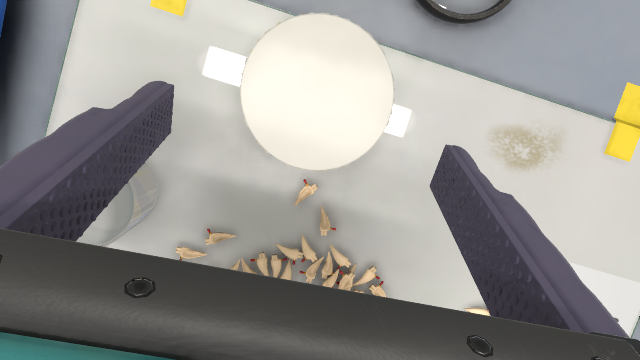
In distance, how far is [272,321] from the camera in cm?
7.0

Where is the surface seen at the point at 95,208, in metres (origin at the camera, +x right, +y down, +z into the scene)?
(-0.069, 0.009, 0.134)

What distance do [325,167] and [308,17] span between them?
82 millimetres

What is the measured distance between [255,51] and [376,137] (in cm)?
8.2

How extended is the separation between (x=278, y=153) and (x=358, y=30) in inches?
3.16

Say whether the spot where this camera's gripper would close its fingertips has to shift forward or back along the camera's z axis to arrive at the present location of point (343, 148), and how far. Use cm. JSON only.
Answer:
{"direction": "forward", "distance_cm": 3.7}

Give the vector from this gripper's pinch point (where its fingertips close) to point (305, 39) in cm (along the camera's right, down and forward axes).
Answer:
(-0.3, -5.6, 2.7)

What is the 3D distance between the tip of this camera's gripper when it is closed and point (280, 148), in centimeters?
3.8

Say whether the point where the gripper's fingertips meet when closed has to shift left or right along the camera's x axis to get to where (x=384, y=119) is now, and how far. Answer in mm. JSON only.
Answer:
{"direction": "right", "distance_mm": 42}

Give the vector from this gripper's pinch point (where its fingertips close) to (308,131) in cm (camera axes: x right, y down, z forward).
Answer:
(-0.1, -0.7, 3.4)

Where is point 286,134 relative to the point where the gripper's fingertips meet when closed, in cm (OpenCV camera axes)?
(-1.3, -0.5, 3.4)

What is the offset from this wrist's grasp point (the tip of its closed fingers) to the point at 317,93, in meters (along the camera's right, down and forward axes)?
(0.004, -0.028, 0.032)

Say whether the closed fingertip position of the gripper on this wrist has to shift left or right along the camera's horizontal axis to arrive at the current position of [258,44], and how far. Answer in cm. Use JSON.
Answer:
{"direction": "left", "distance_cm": 2.8}

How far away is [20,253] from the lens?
7.1 cm

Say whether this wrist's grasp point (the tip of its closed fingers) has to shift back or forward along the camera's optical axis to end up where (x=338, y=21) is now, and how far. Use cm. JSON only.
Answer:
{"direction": "forward", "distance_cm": 2.7}

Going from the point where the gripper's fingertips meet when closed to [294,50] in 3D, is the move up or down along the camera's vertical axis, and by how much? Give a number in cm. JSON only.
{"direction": "up", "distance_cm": 5.0}

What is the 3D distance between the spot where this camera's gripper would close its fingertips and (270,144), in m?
0.040

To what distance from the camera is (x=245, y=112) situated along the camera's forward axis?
23.8 centimetres

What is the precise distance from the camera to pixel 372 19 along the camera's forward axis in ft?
0.987

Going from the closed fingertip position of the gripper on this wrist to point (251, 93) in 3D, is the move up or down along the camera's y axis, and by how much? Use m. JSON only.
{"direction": "up", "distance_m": 0.027}
